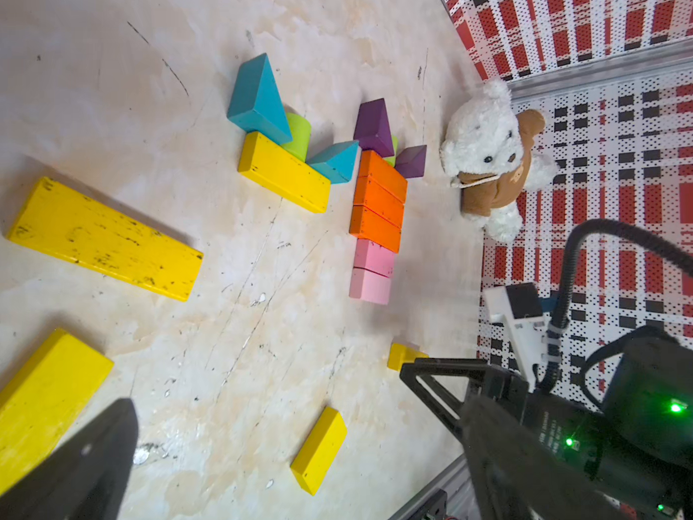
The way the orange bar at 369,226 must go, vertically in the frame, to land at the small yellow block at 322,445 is down.
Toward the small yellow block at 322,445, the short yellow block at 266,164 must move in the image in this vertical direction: down.
